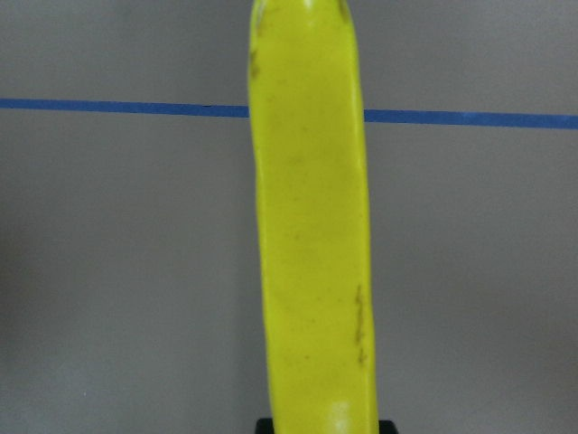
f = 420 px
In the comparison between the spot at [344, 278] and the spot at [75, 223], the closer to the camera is the spot at [344, 278].
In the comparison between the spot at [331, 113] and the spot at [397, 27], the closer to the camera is the spot at [331, 113].
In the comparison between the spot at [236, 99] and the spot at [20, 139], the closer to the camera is the spot at [236, 99].
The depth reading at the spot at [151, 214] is 401 millimeters.
